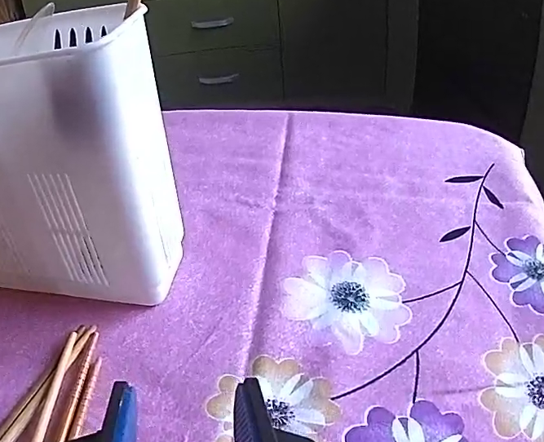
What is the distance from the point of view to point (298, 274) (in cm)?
29.6

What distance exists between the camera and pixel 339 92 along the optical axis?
1908 mm

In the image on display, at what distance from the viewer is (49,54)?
176 mm

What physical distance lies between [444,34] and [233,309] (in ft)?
4.238

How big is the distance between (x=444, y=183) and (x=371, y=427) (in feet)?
0.683

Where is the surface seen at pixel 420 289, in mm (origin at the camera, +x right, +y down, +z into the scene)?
(88, 38, 285)

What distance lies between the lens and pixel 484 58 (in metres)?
1.118

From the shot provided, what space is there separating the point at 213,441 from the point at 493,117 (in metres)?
1.152

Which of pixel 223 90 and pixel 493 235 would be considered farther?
pixel 223 90

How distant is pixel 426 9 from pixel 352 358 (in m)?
1.398

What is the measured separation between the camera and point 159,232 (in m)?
0.259

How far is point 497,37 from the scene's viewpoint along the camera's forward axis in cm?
102.9

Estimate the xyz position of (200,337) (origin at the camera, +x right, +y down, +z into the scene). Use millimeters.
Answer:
(-38, 62, 262)

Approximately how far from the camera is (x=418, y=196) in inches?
13.90

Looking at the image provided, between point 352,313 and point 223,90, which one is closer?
point 352,313

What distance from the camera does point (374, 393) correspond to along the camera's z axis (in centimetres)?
23.3

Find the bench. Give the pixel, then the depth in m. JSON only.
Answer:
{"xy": [387, 165], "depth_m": 0.384}

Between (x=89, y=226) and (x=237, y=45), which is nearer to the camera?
(x=89, y=226)
